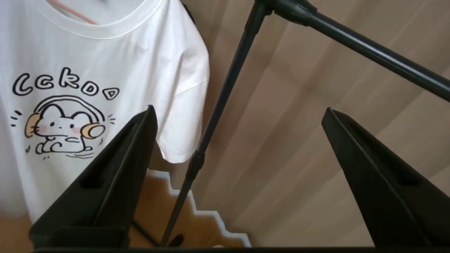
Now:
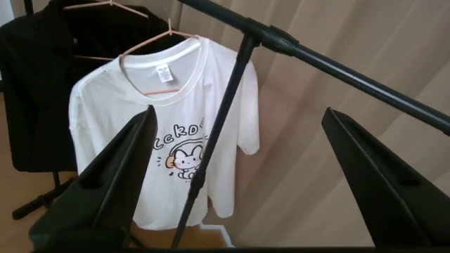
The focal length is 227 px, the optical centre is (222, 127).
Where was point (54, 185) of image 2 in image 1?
hidden
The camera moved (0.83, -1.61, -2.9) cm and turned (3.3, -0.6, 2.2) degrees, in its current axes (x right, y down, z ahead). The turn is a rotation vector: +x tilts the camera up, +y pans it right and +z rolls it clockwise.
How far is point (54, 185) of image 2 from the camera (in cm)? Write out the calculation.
In image 1: hidden, so can't triangulate
Depth by eye ≈ 122.7 cm
